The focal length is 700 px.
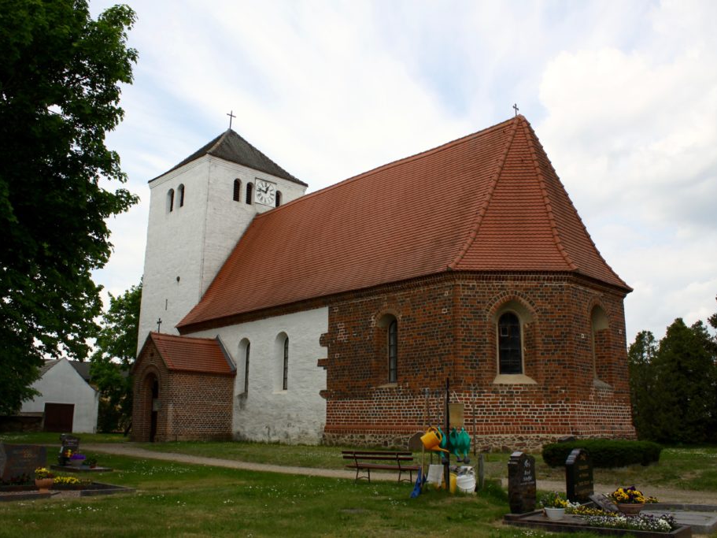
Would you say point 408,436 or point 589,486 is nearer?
point 589,486

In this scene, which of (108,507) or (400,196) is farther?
(400,196)

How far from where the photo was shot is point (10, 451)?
11302 mm

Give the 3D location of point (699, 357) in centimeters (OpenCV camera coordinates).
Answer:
(1732, 448, 3596)

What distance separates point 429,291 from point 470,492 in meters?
8.70

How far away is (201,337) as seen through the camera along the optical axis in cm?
2857

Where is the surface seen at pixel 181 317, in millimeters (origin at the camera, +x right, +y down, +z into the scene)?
(-7806, 2114, 30910)

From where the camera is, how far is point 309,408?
2286cm

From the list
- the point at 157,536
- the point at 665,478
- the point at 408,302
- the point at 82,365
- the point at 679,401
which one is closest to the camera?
the point at 157,536

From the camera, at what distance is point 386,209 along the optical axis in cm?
2386

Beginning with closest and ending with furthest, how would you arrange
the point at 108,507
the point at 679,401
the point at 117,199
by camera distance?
the point at 108,507
the point at 117,199
the point at 679,401

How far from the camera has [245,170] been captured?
1298 inches

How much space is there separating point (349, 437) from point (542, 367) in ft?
20.6

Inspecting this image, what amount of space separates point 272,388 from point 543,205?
11.4 meters

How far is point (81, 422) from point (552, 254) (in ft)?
120

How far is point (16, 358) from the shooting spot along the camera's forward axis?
2700 cm

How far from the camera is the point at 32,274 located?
15.5m

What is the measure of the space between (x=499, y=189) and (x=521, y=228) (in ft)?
5.18

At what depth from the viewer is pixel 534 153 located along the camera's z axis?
21063 millimetres

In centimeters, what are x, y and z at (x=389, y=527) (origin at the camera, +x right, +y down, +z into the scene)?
(38, 316, 861)

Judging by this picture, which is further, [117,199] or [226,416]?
[226,416]

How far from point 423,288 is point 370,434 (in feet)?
14.9

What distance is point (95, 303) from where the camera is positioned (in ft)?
101
